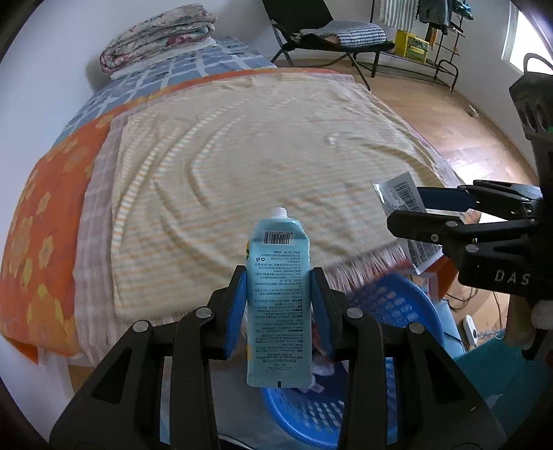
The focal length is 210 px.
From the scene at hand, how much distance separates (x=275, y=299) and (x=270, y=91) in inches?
16.93

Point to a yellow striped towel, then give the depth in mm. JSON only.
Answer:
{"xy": [259, 166], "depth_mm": 268}

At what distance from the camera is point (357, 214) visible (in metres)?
0.234

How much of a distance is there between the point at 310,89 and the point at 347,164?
256mm

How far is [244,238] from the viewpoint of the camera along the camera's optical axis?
21.4 centimetres

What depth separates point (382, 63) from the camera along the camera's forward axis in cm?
160.8

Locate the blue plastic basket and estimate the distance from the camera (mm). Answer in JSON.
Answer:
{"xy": [391, 308], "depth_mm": 288}

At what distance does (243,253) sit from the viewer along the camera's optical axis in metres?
0.204

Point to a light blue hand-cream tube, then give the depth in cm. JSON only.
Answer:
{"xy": [278, 294], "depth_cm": 10.5}

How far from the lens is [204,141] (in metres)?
0.295

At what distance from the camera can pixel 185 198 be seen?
0.778 ft

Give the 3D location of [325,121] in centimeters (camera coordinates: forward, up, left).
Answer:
(33.7, 16.9, -8.4)

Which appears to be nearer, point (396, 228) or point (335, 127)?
point (396, 228)

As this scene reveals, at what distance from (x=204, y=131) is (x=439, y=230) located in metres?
0.335

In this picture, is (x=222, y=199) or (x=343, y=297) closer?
(x=343, y=297)

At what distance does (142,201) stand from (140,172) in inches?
2.36

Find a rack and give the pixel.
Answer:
[440,48]

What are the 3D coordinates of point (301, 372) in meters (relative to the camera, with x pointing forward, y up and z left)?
(0.090, -0.080, -0.013)

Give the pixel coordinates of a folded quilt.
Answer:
(159, 35)

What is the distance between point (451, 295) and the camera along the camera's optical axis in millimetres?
445

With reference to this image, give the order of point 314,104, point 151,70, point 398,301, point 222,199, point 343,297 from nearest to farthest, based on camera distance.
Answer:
1. point 343,297
2. point 222,199
3. point 398,301
4. point 314,104
5. point 151,70

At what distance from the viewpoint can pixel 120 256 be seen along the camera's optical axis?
0.628 ft
